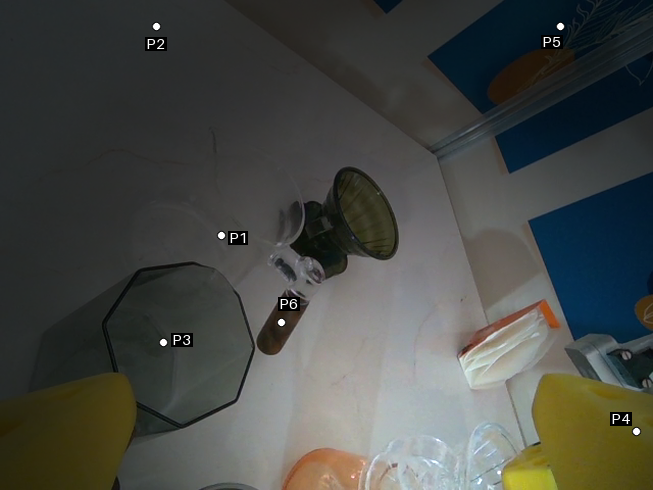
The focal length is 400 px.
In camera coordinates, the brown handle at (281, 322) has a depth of 11.6 inches.
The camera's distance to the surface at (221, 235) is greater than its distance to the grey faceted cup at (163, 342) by 3.1 inches.
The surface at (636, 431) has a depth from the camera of 2.5 inches.
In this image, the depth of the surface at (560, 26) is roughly 26.6 inches.
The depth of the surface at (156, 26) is 16.0 inches.
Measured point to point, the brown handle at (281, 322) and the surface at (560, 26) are 28.3 inches apart.
